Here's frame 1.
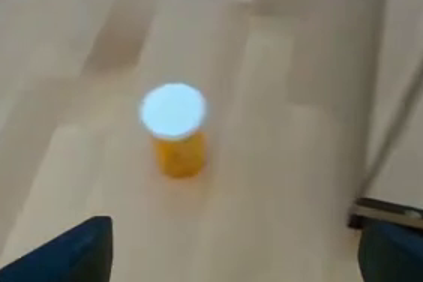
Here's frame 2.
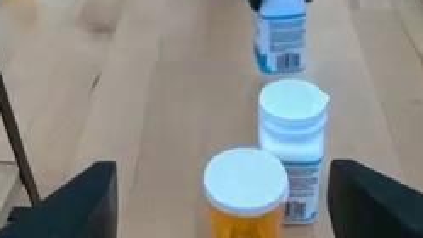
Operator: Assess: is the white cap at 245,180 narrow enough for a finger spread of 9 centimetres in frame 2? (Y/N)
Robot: Y
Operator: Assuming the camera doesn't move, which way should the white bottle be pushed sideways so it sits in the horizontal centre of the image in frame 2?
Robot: Left
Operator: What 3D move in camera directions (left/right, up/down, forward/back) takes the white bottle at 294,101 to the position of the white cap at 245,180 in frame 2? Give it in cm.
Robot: Left by 3.1 centimetres; down by 4.2 centimetres; back by 2.5 centimetres
